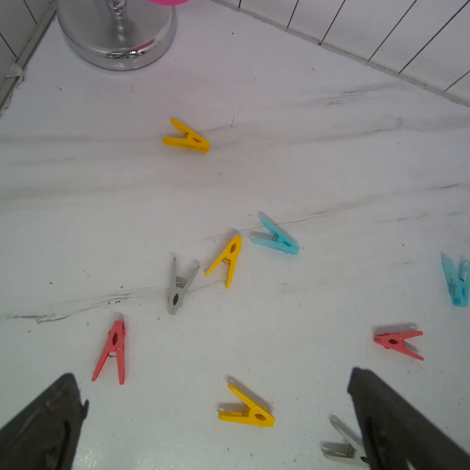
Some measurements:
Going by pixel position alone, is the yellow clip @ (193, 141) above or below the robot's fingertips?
above
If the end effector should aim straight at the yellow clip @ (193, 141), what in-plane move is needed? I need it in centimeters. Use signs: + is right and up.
(-1.5, 2.2)
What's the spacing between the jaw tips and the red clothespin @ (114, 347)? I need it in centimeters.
21.1
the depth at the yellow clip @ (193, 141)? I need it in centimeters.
33.3
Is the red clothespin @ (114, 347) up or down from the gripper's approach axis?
down
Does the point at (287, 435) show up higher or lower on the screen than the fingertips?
lower
